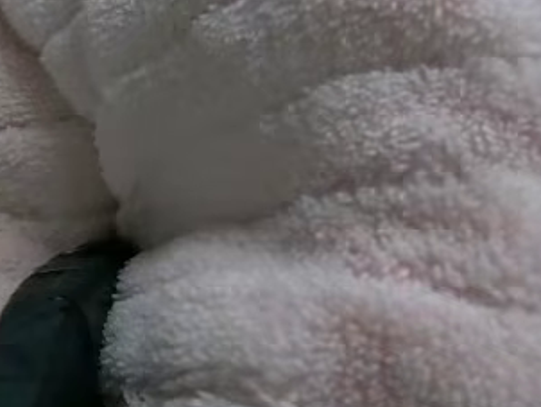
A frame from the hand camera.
Determine whether the surface at (223, 112) is located at a distance greater than 40 mm from the camera.
Answer: Yep.
Range to the surface at (158, 384)? Tell me briefly.
Answer: 62 mm, roughly.
How much is the distance from the surface at (271, 289) to the surface at (158, 309)? Tell me briefly.
Answer: Best guess: 11 mm.
Taking 60 mm as the threshold, is the surface at (181, 226) beyond it from the camera?
Answer: Yep.
In this picture, how far from the camera is the surface at (58, 386)? Tell me briefly.
Answer: I'd say 60 mm.
